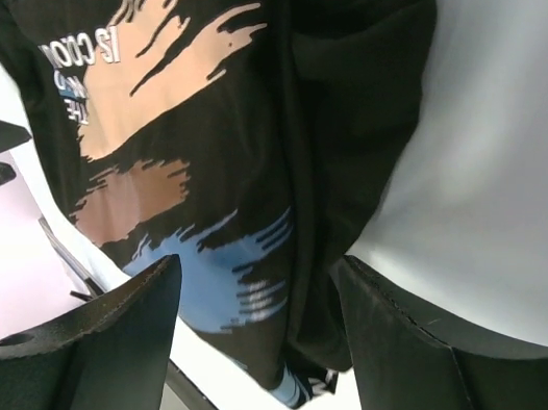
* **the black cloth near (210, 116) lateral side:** left
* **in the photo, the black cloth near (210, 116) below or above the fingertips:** above
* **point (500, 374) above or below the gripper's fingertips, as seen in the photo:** below
